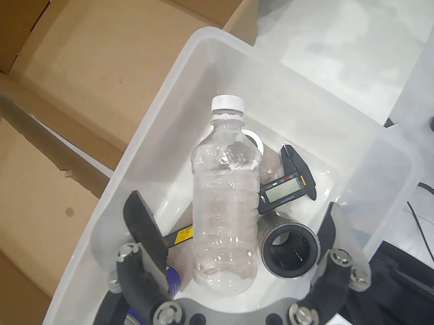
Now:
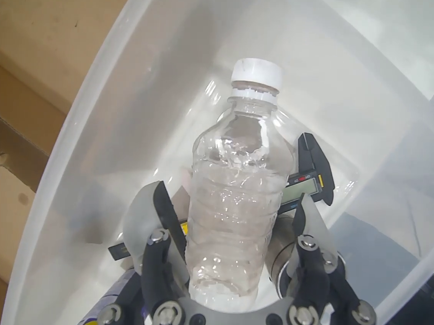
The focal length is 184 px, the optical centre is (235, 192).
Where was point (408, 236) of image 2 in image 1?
[377, 209]
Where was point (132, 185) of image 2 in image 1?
[160, 195]
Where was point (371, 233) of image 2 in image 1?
[353, 216]
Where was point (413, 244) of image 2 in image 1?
[380, 213]
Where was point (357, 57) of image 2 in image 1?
[325, 88]
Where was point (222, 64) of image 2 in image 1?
hidden
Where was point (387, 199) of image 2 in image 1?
[363, 189]
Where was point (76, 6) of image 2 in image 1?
[120, 69]
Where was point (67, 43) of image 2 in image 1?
[114, 94]
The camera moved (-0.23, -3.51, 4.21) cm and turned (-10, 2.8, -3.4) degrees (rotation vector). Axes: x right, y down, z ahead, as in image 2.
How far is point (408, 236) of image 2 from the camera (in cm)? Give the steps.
Same point in image 1: (377, 209)
Lens distortion: too large to triangulate
Depth ~ 11.5 cm
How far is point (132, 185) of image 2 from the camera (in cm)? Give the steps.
Same point in image 1: (160, 195)
Lens distortion: small
With the camera's turn undone = (160, 195) rotated by (10, -2.8, 3.4) degrees = (149, 157)
Parallax in y = 157 - 185 = -28 px
Pixels from centre = 157 - 192 = -35 px
Depth = (focal length * move down - pixels from centre * move ahead) / parallax = (184 * (-3.51) - (-35) * 4.21) / (-28) = (-645.84 - (-147.35)) / (-28) = -498.49 / (-28) = 17.8 cm
